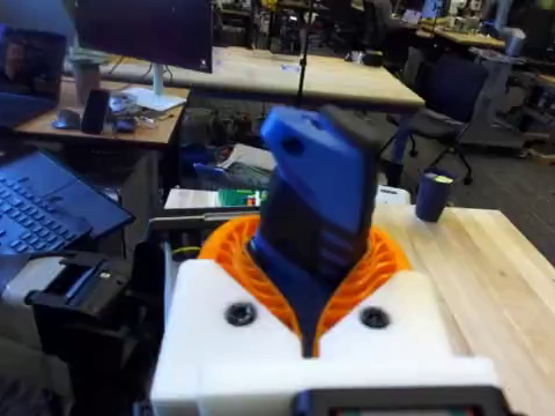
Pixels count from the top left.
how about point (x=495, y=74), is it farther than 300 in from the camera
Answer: Nope.
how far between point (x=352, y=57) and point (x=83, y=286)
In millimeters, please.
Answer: roughly 3174 mm
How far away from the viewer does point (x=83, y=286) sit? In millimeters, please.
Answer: Roughly 367 mm from the viewpoint.
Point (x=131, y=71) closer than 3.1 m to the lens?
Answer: Yep.
